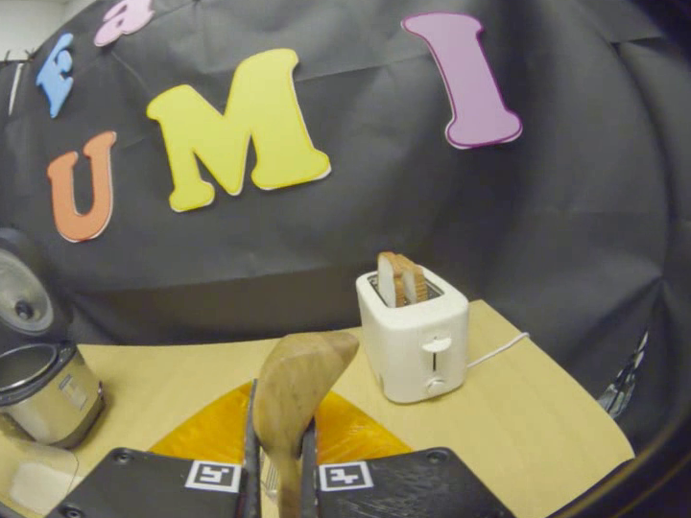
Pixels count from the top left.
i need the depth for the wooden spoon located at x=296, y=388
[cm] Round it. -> Somewhere near 9 cm.
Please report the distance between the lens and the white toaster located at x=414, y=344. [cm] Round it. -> Around 35 cm.
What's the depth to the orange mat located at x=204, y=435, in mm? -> It's roughly 86 mm from the lens.
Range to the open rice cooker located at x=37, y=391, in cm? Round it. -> That's 24 cm.
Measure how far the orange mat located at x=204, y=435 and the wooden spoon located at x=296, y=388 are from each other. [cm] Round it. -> Looks like 4 cm.
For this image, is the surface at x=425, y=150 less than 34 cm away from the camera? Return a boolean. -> false
